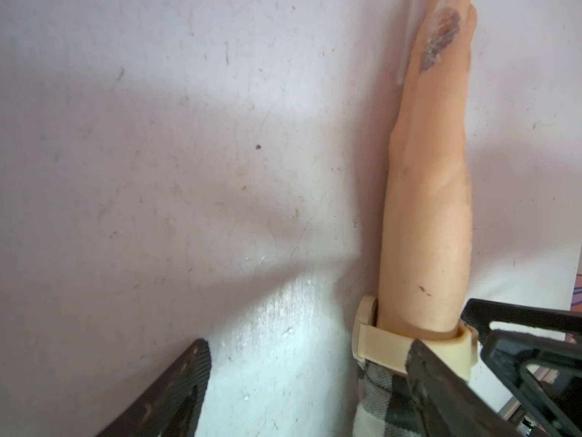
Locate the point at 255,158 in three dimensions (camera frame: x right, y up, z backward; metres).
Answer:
(-0.014, 0.022, -0.095)

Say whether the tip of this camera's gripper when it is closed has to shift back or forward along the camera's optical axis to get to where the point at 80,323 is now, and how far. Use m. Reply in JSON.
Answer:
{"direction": "back", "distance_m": 0.017}

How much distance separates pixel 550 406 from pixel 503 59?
213 mm

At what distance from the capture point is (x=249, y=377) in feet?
0.362

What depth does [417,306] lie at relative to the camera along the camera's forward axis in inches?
4.22

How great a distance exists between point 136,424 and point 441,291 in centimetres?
11.5

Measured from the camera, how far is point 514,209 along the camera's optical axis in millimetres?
228

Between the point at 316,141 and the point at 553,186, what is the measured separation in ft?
1.179

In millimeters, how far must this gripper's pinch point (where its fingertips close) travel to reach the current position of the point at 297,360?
32

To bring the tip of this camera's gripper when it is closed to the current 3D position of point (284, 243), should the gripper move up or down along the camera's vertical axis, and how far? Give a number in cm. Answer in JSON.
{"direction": "up", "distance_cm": 3.9}

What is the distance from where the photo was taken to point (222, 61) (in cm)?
8.4

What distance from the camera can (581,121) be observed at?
30.9cm

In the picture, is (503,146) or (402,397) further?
(503,146)

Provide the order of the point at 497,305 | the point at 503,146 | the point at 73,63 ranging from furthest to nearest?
the point at 503,146
the point at 497,305
the point at 73,63

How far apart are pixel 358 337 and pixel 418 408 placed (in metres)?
0.035

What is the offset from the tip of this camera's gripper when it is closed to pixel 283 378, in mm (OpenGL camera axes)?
(-9, -23, -24)

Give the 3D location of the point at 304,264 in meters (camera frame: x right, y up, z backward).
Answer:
(0.007, -0.020, -0.115)

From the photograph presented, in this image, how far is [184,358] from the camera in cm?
8.4

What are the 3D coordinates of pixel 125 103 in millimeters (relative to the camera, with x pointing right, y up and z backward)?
(-49, 32, -74)

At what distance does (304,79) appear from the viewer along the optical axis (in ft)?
0.322

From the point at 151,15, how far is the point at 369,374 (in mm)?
153

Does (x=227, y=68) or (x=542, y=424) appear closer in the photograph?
(x=227, y=68)

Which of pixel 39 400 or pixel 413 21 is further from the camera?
pixel 413 21

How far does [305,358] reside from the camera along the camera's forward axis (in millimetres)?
125

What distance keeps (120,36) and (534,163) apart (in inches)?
13.68

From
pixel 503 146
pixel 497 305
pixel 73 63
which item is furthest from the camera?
pixel 503 146

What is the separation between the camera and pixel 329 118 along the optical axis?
0.107 meters
